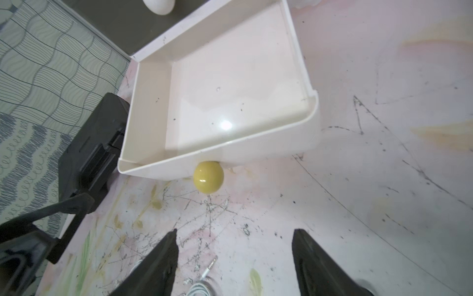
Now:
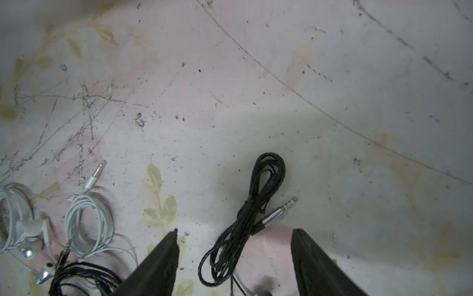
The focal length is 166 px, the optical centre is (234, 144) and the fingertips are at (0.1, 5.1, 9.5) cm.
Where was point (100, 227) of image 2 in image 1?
out of view
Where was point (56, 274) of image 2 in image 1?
out of view
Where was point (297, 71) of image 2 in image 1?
[378, 218]
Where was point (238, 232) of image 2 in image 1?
out of view
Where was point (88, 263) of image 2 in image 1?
out of view
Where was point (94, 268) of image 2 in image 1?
out of view
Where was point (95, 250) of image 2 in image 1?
out of view
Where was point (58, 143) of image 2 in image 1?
[184, 233]
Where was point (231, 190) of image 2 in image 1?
out of view
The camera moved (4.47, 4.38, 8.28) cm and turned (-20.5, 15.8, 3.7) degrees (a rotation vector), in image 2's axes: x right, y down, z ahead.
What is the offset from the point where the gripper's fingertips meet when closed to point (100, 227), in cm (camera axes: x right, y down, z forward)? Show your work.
In image 1: out of view, so can't triangulate
Depth ≈ 14.8 cm
Right of the camera ≈ -12.0 cm
Down from the camera ≈ 6.9 cm
From the fingertips = (right, down, depth) − fingertips = (-12.0, 6.9, 14.8) − (0.1, 5.1, 9.5) = (-12.1, 1.8, 5.3) cm
Between the fingers? no
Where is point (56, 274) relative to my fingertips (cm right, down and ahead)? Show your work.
In image 1: out of view, so can't triangulate
Depth ≈ 14.9 cm
Right of the camera ≈ -16.0 cm
Down from the camera ≈ 10.9 cm
From the fingertips = (right, down, depth) − fingertips = (-16.0, 10.9, 14.9) − (0.1, 5.1, 9.5) = (-16.1, 5.8, 5.4) cm
Between the fingers? no
